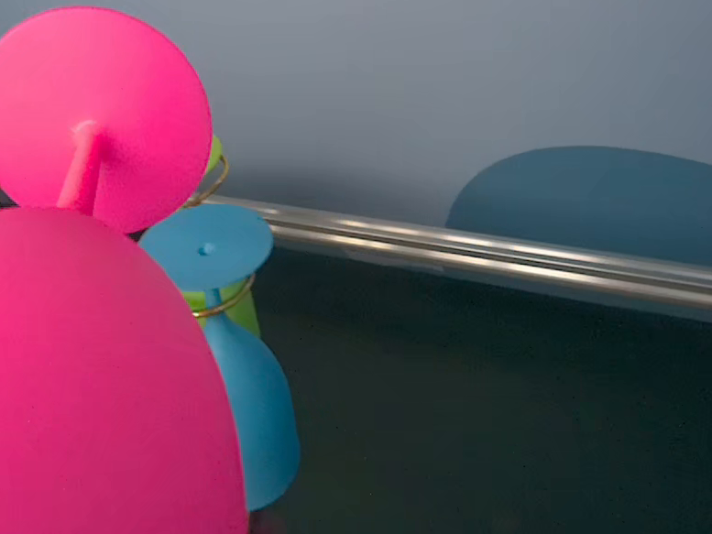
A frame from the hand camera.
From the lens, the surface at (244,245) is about 13 inches away.
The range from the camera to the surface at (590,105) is 26 inches.
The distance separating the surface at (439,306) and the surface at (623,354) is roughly 7 inches.
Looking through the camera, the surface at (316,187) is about 31 inches away.
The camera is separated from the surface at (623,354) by 29 inches.
